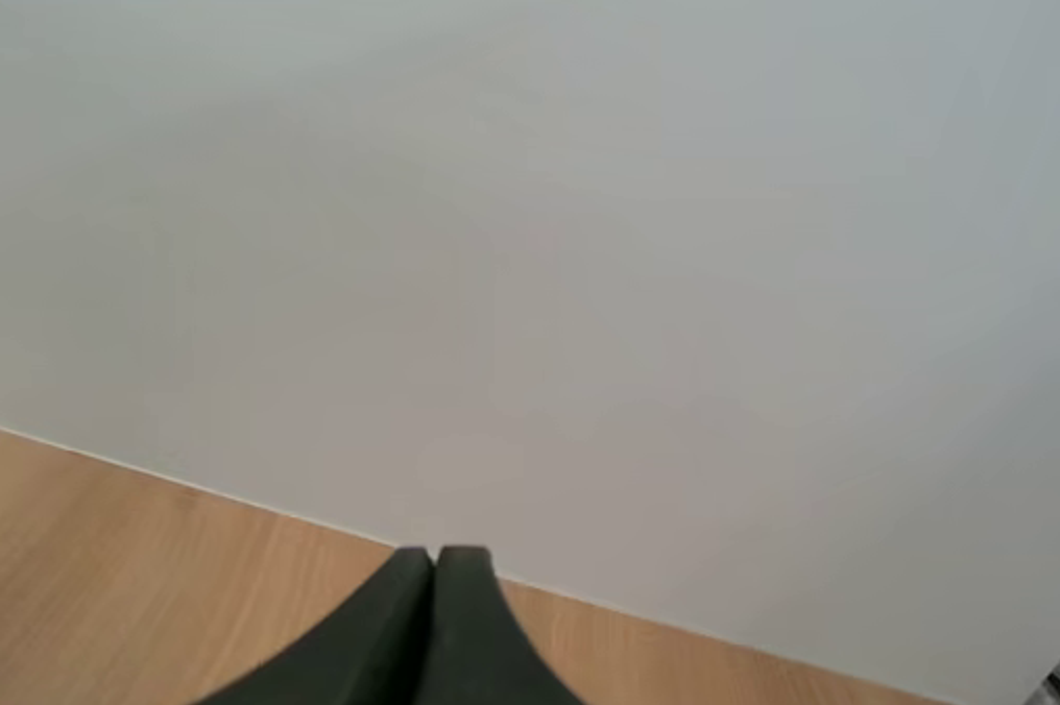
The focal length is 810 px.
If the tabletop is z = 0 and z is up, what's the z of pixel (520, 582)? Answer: 0cm
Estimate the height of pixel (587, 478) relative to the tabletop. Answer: 8cm
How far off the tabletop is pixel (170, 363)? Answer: 7cm
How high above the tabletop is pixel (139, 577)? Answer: 0cm
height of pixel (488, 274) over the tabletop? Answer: 17cm
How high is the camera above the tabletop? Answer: 31cm
